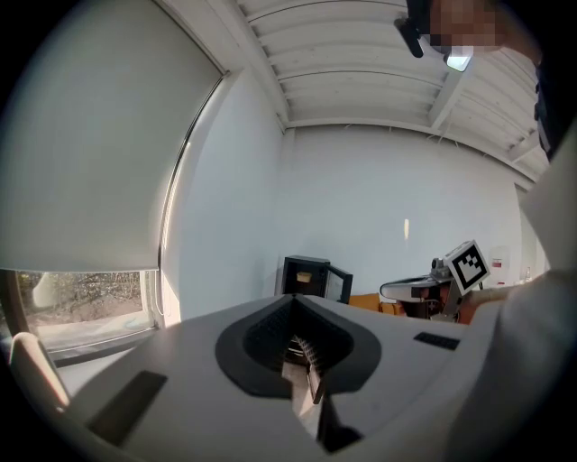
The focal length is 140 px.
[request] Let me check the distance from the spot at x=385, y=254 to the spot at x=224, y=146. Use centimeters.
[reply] That's roughly 172.8cm.
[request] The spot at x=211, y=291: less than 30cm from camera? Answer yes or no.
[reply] No
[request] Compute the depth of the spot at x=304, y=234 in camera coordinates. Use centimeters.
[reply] Roughly 151.3cm.
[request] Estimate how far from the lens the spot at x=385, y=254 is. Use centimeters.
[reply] Looks like 123.7cm.
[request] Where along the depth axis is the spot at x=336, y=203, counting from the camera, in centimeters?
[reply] About 144.6cm.
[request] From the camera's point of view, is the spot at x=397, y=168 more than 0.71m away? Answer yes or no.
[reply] Yes
